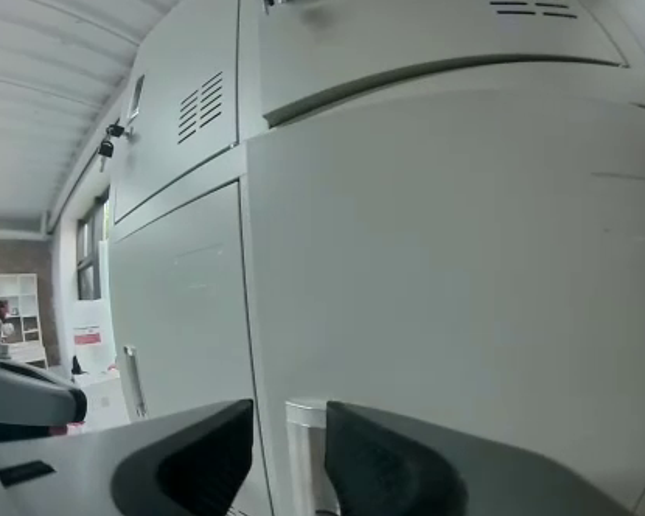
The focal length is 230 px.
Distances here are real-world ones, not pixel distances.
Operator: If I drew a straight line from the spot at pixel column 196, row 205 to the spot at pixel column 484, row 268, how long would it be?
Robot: Somewhere around 21.4 cm.
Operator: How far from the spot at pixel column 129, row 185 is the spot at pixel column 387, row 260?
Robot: Approximately 34.1 cm.
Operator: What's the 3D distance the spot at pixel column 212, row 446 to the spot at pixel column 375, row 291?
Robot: roughly 10.3 cm
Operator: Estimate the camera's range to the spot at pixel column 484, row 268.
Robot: 10.5 cm, roughly.
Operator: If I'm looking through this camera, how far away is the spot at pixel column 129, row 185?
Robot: Depth: 25.8 cm.
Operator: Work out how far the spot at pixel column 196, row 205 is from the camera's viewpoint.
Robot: Looks like 19.1 cm.
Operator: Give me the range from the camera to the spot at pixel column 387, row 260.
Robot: Estimated at 12.4 cm.
